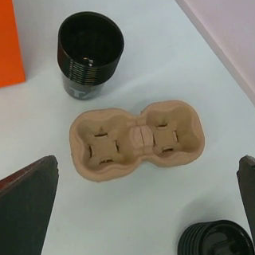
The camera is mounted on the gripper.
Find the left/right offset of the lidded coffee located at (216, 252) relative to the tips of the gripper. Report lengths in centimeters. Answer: 9.9 cm right
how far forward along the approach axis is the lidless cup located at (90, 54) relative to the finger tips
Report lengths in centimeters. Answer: ~32.8 cm
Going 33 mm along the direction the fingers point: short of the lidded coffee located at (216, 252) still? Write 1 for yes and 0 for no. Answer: 1
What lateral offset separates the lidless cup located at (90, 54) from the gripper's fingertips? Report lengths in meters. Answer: 0.094 m left
